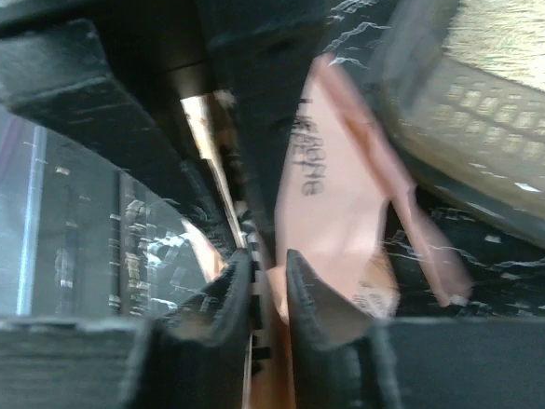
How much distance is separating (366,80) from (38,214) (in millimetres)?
394

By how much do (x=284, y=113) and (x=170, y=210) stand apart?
0.29 meters

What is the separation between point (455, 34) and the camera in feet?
0.94

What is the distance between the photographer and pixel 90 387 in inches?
1.19

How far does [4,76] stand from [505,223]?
21.1 centimetres

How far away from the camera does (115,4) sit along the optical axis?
0.210ft

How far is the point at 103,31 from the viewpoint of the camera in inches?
2.74

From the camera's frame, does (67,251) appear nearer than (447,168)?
No

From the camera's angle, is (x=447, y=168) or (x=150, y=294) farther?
(x=150, y=294)

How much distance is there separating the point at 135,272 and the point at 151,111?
311mm

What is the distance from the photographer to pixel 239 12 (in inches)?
2.49

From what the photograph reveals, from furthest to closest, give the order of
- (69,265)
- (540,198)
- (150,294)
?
(69,265), (150,294), (540,198)

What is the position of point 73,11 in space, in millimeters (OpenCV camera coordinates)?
(-33, -32, 61)

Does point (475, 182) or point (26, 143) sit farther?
point (26, 143)

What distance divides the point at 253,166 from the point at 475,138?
0.14 m

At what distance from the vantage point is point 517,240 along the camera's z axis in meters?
0.25

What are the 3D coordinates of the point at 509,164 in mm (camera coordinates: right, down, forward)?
(122, -21, 186)

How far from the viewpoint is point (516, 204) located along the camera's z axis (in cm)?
18.4

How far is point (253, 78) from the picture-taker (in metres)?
0.08

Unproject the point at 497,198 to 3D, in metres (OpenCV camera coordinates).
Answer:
(0.118, -0.003, 0.189)

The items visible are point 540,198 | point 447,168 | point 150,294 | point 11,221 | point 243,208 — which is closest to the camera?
point 243,208

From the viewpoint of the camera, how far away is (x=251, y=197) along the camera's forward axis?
0.408ft

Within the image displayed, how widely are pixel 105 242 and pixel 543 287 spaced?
379 millimetres
